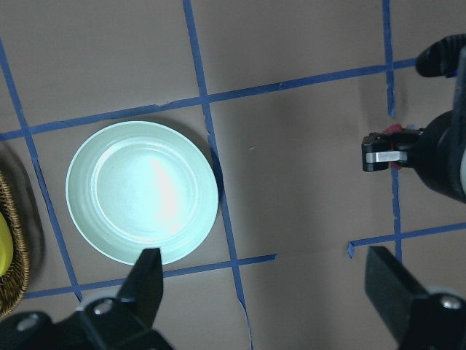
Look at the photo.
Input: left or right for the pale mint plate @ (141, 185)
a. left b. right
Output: a.
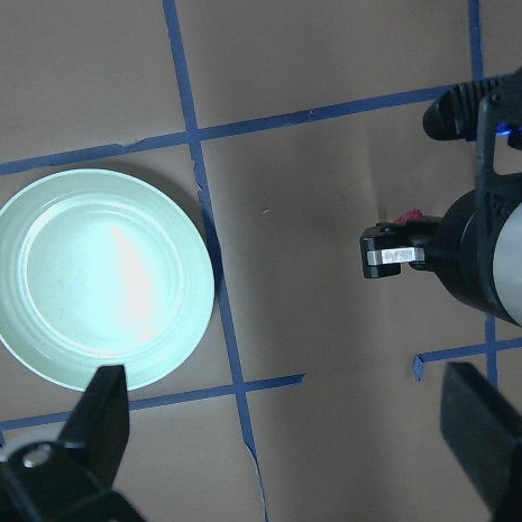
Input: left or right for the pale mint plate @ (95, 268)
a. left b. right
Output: a.
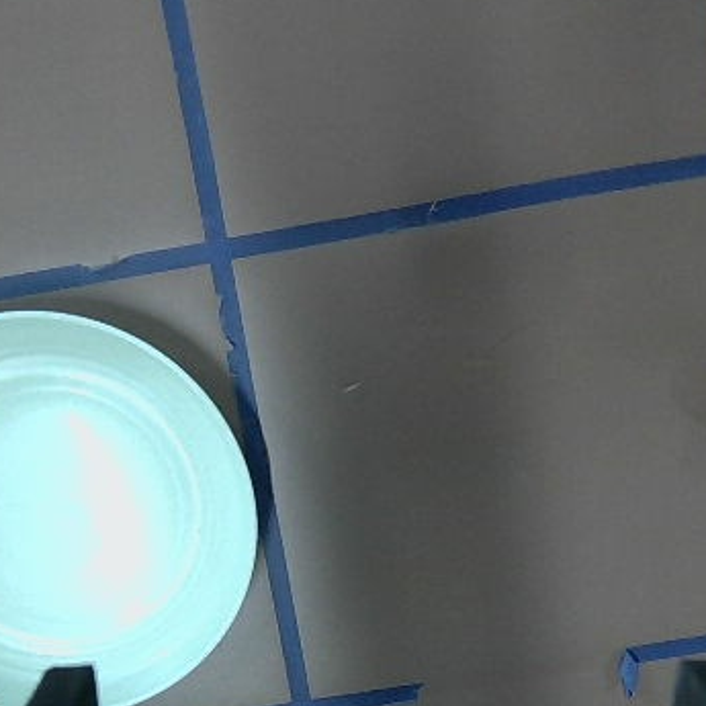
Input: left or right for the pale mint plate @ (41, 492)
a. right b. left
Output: b.
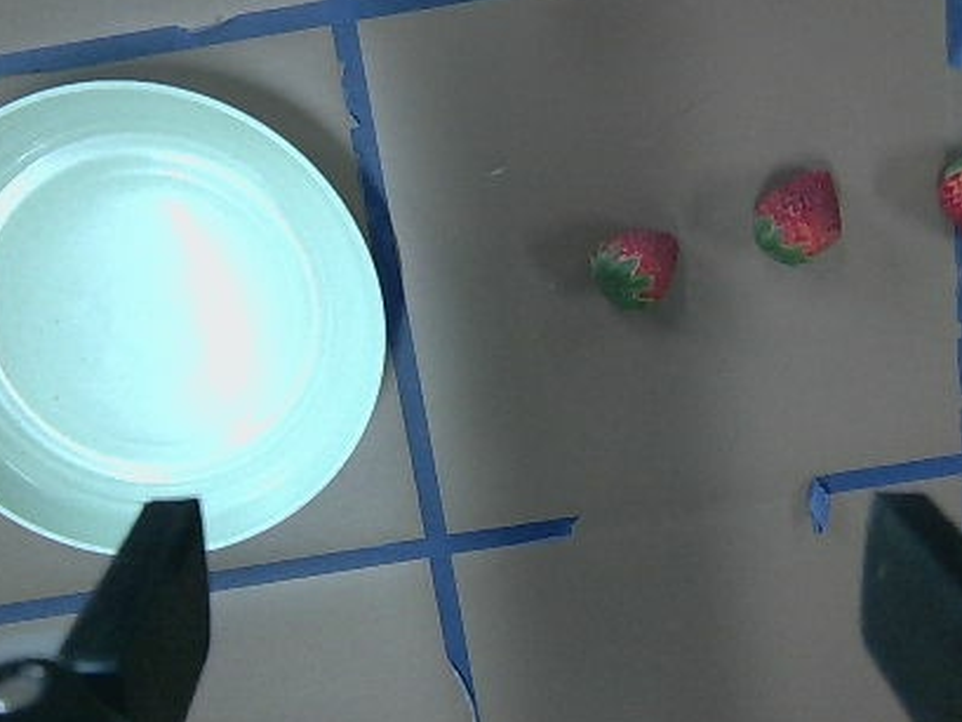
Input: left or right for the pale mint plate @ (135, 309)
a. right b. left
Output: b.
